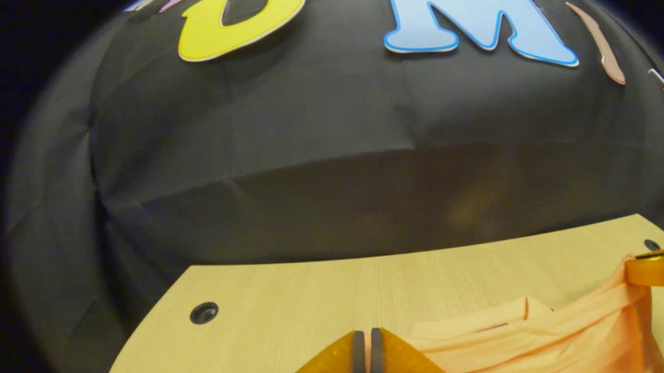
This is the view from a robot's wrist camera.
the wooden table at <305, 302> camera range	11.5 in.
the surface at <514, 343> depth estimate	5.1 in.
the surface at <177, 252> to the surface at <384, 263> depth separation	5.7 in.
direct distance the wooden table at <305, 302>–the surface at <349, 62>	15.4 in.
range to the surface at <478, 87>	11.0 in.
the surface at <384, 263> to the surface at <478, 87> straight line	13.3 in.
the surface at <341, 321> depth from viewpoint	9.7 in.
